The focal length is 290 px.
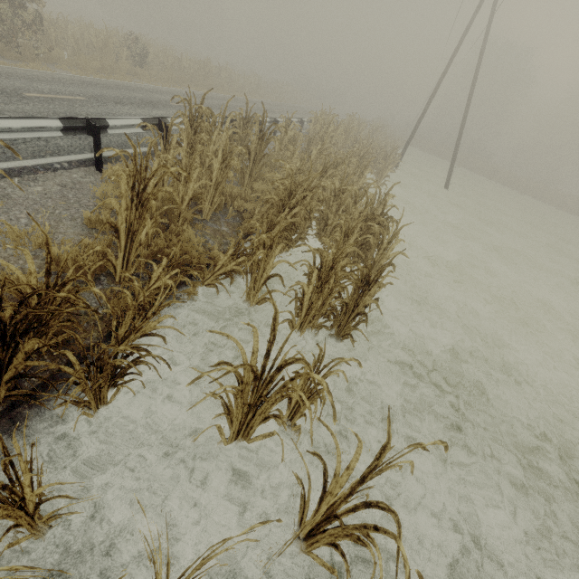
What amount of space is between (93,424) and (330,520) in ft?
7.84

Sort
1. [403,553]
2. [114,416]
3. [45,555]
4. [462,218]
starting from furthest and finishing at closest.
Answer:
[462,218] > [114,416] > [45,555] > [403,553]

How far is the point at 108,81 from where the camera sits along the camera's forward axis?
12.6 metres

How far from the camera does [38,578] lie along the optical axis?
2049mm

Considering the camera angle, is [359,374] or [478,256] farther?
[478,256]

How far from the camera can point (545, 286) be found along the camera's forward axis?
36.7 feet

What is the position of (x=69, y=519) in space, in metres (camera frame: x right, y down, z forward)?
(-1.77, 1.85, 2.32)

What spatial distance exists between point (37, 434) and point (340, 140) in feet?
45.0

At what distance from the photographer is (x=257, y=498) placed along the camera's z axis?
2.82 metres

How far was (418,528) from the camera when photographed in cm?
307

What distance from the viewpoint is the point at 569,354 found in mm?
7379

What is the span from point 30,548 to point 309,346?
11.6ft

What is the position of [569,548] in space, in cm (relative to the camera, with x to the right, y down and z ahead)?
(331, 306, 342)

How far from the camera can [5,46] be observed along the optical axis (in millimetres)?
11484

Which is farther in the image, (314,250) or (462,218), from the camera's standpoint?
(462,218)

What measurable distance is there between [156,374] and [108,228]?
98.1 inches

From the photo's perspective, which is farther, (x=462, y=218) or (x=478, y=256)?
(x=462, y=218)

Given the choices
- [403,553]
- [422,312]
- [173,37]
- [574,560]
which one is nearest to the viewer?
[403,553]

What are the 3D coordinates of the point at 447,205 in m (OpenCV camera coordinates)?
(9.66, -5.12, 17.72)

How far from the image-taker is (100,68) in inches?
580

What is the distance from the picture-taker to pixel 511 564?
10.1ft
